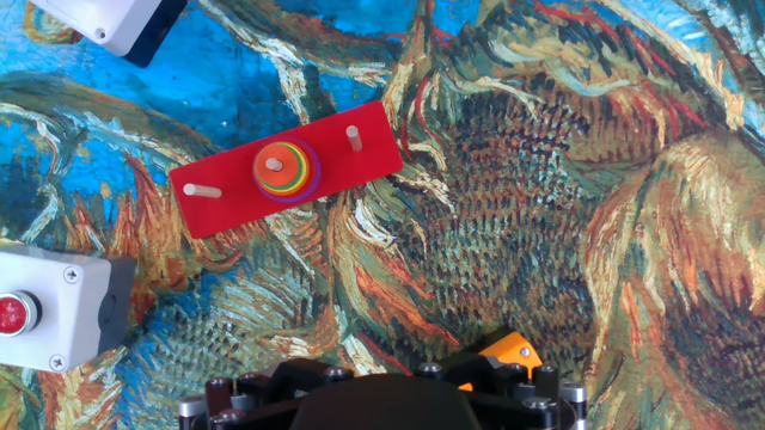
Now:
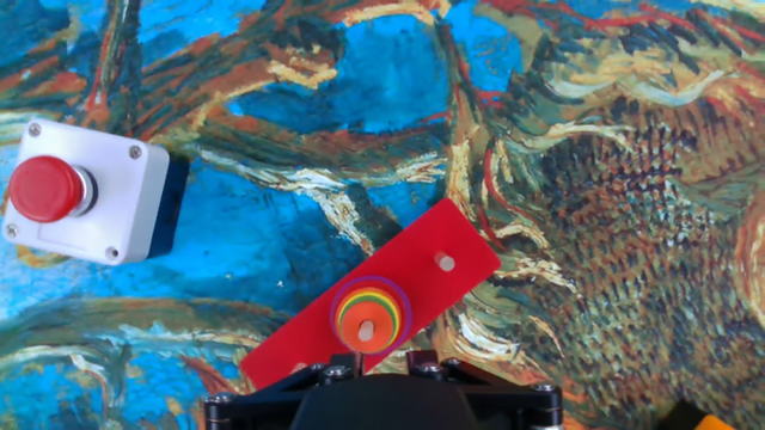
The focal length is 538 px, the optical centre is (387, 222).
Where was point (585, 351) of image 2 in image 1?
[443, 260]
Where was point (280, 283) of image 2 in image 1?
[224, 123]
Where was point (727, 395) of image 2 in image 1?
[542, 334]
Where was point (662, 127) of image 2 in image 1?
[566, 108]
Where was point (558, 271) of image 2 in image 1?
[446, 192]
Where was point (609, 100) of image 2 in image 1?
[532, 72]
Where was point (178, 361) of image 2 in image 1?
[121, 156]
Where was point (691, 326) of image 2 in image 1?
[532, 270]
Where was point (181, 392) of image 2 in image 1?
[114, 181]
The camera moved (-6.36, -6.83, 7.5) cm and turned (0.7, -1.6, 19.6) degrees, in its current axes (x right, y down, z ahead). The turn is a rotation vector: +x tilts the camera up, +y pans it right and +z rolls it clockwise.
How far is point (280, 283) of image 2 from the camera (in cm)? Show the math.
In image 1: (224, 123)
Lens distortion: small
With the camera's turn undone = (224, 123) rotated by (-0.7, 1.6, -19.6) degrees = (218, 188)
Shift in y = 188 - 283 = -95 px
Pixels from centre = 188 - 222 = -34 px
Depth = (focal length · move down - pixels from centre · move ahead) / shift = (538 · (-6.83) - (-34) · 7.5) / (-95) = (-3674.54 - (-255)) / (-95) = -3419.54 / (-95) = 36.0 cm
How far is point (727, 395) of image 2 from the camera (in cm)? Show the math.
In image 1: (542, 334)
Lens distortion: small
With the camera's turn undone = (542, 334) rotated by (-0.7, 1.6, -19.6) degrees = (589, 280)
Shift in x = 589 - 727 = -138 px
Pixels from centre = 589 - 387 = 202 px
Depth = (focal length · move right - pixels from centre · move ahead) / shift = (538 · (-6.36) - 202 · 7.5) / (-138) = (-3421.68 - 1515) / (-138) = -4936.68 / (-138) = 35.8 cm
